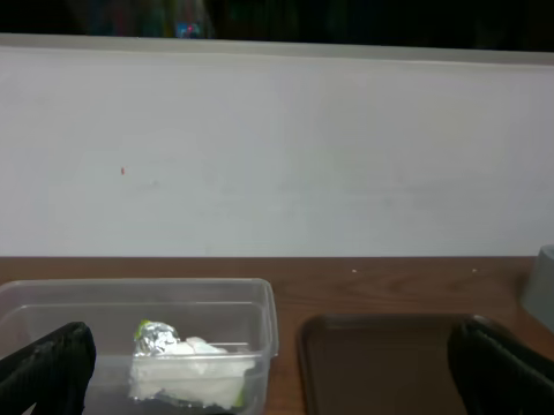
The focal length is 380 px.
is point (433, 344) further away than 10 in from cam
yep

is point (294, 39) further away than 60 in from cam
nope

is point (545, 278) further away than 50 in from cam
nope

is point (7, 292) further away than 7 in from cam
yep

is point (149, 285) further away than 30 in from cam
nope

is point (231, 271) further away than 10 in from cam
yep

